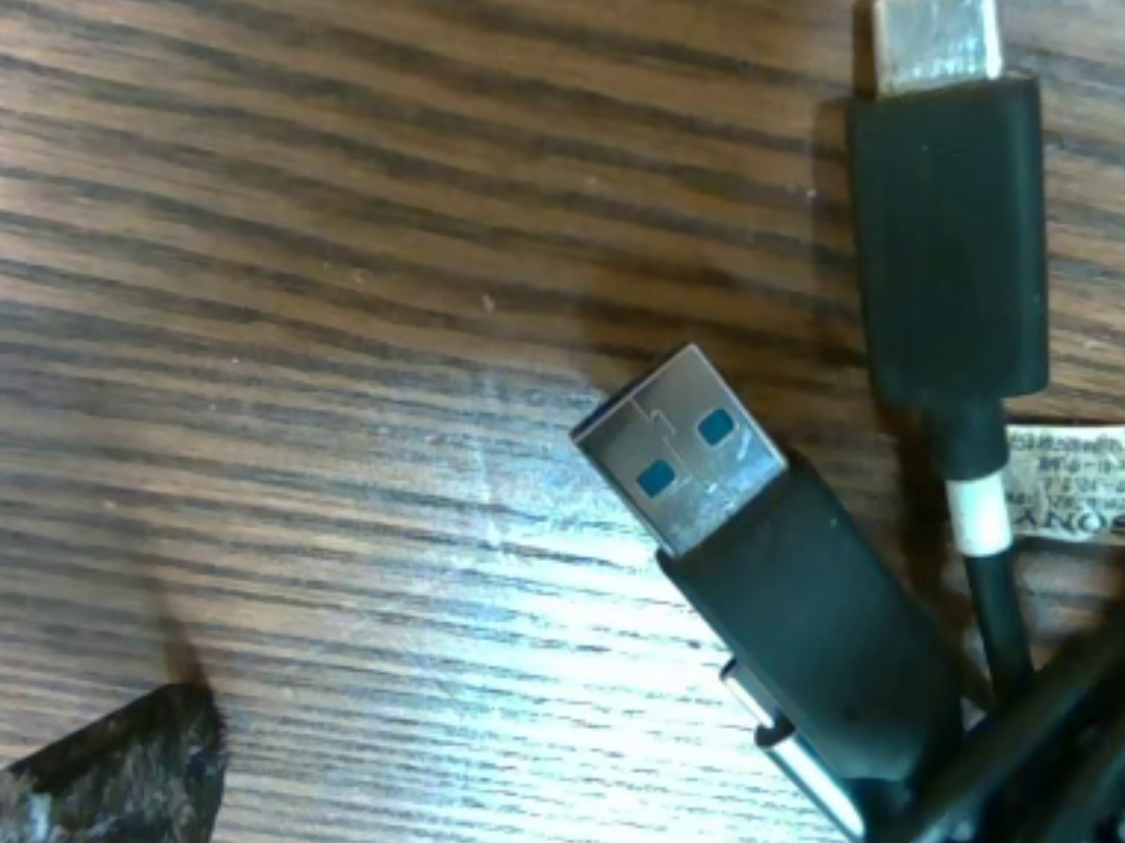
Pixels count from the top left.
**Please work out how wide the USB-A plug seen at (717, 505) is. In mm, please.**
14mm

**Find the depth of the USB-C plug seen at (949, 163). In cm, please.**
6.6cm

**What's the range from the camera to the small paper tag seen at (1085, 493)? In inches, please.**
3.2in

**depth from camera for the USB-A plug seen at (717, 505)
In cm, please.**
7.5cm

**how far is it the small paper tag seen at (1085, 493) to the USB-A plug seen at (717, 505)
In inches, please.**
1.3in

